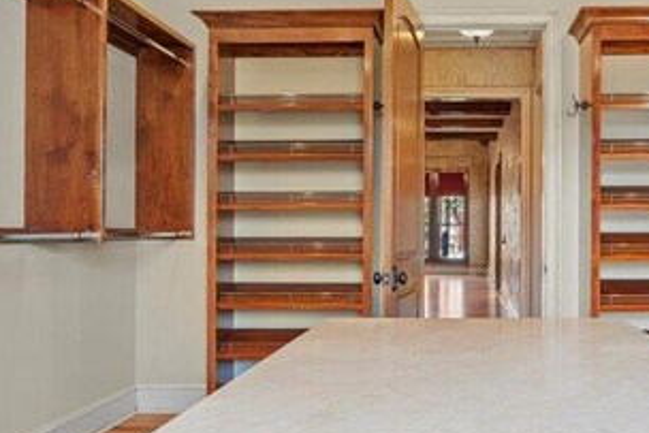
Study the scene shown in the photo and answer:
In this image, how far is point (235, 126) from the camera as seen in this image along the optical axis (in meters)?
3.69

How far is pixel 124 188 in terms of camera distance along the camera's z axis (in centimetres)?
364

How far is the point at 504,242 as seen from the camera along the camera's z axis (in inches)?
375

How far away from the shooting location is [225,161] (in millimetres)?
3443

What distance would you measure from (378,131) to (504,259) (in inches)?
258

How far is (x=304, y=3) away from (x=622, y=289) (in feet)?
7.58

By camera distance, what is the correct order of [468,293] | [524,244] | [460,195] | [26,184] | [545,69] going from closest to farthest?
1. [26,184]
2. [545,69]
3. [524,244]
4. [468,293]
5. [460,195]

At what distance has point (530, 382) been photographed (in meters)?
1.12

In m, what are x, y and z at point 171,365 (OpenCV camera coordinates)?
(-0.82, 0.84, 3.85)

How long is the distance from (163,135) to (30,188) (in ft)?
3.00

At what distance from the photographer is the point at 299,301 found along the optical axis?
3370 mm

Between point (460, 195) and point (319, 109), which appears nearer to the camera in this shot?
point (319, 109)

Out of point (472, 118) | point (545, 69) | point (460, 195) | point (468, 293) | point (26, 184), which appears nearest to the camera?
point (26, 184)

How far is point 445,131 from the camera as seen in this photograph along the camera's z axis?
957cm

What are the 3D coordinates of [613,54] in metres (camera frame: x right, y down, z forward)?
(1.53, -0.86, 3.17)

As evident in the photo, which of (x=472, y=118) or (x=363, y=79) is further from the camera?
(x=472, y=118)

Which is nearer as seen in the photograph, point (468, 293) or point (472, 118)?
point (472, 118)

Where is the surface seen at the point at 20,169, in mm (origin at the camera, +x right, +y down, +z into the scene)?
(-1219, -198, 2924)

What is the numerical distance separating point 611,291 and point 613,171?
0.66 metres

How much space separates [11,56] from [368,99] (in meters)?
1.47

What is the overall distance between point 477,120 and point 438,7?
5.19m

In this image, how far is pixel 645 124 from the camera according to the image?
3182mm

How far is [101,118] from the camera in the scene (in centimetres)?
269
